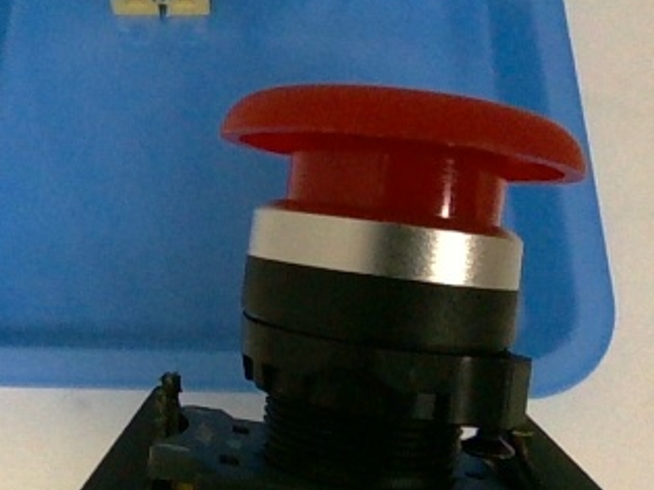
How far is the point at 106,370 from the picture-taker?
27.0cm

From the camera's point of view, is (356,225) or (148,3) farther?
(148,3)

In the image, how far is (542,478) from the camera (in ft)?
0.275

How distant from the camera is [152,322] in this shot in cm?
30.7

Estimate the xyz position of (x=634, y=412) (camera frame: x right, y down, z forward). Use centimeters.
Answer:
(11.2, 6.1, 31.9)

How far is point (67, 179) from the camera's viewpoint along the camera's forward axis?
1.069 feet

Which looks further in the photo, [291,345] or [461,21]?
[461,21]

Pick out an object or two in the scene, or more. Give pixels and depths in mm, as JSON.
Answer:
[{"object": "flat blue plastic tray", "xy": [30, 260], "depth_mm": 311}]

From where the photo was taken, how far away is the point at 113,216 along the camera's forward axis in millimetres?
322

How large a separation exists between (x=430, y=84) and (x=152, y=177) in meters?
0.127

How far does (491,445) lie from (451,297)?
2.2 cm

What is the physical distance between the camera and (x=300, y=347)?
8.0 centimetres

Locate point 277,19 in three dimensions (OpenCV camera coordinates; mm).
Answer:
(-23, -101, 368)

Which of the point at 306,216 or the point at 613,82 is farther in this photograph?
the point at 613,82

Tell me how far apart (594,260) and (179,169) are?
162 millimetres

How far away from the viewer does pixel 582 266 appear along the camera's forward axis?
0.304m

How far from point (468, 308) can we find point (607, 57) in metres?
0.334

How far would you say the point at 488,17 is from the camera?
37.6 centimetres
